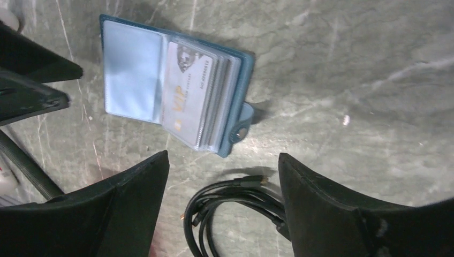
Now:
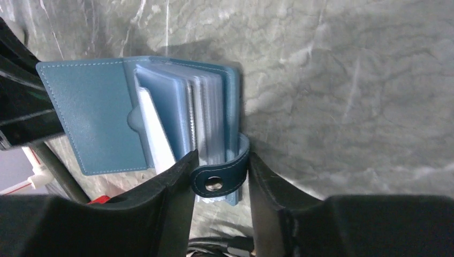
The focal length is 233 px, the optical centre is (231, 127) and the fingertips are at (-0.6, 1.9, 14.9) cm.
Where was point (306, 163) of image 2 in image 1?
[304, 96]
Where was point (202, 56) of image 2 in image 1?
[224, 26]
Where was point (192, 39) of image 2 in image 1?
[216, 14]
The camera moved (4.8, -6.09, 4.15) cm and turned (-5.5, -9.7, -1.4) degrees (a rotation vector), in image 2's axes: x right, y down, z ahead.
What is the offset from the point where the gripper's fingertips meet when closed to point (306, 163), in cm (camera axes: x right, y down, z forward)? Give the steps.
Match in image 1: (304, 96)
Lens distortion: small
Without the rotation = (304, 96) rotated by (5.5, 9.7, 1.4) degrees = (353, 72)
Parallax in y = 72 − 163 = -91 px
Pixels from centre = 72 − 127 = -55 px
Depth = (focal length × move down − pixels from centre × move ahead) ÷ parallax = (233 × (-6.09) − (-55) × 4.15) ÷ (-91) = (-1418.97 − (-228.25)) ÷ (-91) = -1190.72 ÷ (-91) = 13.1 cm
Right of the camera = (x − centre x) × depth ÷ focal length = (306 − 231) × 13.1 ÷ 233 = 4.2 cm
Down from the camera = (y − centre y) × depth ÷ focal length = (163 − 127) × 13.1 ÷ 233 = 2.0 cm
Offset = (right, down, depth) − fingertips = (4.2, 2.0, 13.1) − (-0.6, 1.9, 14.9) = (4.8, 0.1, -1.8) cm
Would closing now pinch that exact spot? maybe
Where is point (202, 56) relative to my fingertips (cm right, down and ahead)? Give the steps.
Match in image 1: (224, 26)
Lens distortion: small
Without the rotation = (224, 26) rotated by (5.5, 9.7, 1.4) degrees = (267, -3)
Parallax in x = 267 − 202 = 65 px
Pixels from centre = 267 − 231 = 36 px
Depth = (focal length × move right − pixels from centre × move ahead) ÷ parallax = (233 × 4.8 − 36 × 4.15) ÷ 65 = (1118.4 − 149.4) ÷ 65 = 969 ÷ 65 = 14.9 cm
Right of the camera = (x − centre x) × depth ÷ focal length = (202 − 231) × 14.9 ÷ 233 = -1.9 cm
Down from the camera = (y − centre y) × depth ÷ focal length = (56 − 127) × 14.9 ÷ 233 = -4.5 cm
Offset = (right, down, depth) − fingertips = (-1.9, -4.5, 14.9) − (-0.6, 1.9, 14.9) = (-1.3, -6.4, 0.0) cm
Would closing now pinch that exact spot? no
